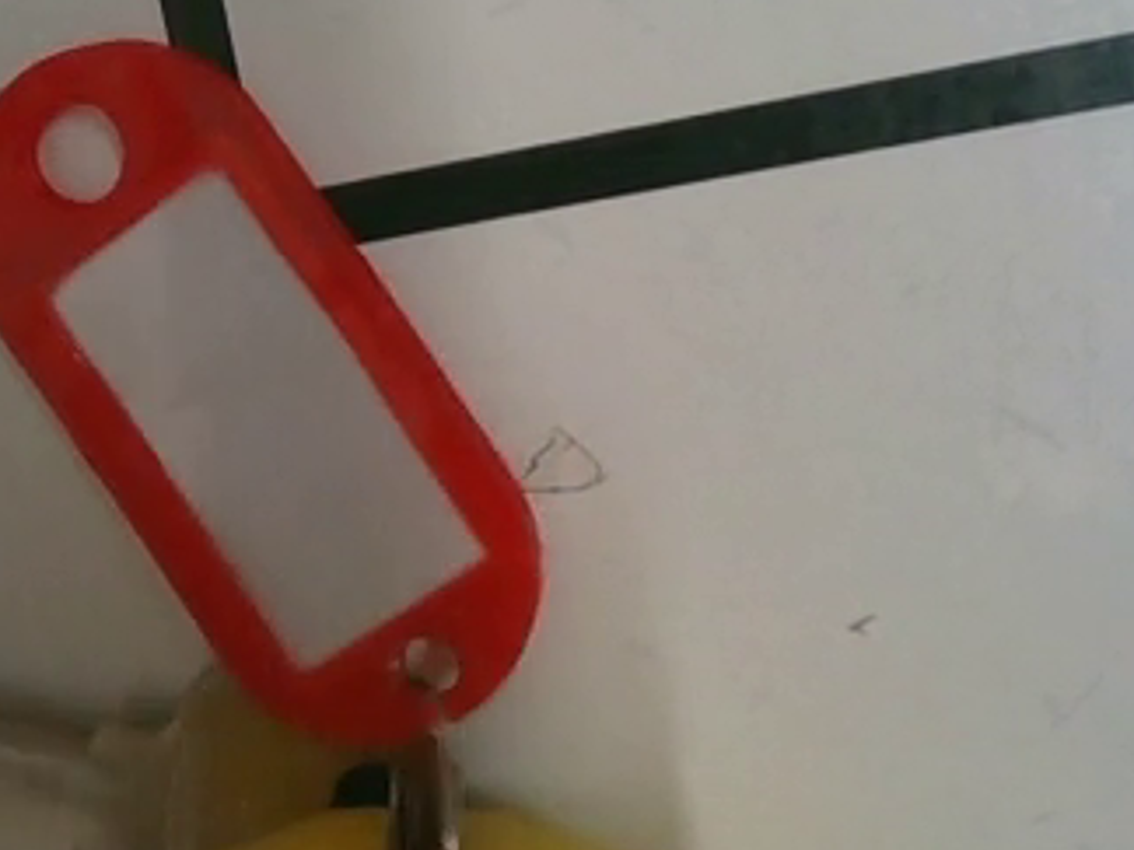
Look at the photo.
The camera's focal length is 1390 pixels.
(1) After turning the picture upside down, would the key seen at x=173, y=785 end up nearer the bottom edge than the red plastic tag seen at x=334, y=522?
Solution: No.
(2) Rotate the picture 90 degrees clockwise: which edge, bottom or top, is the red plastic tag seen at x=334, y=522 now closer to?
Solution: Top.
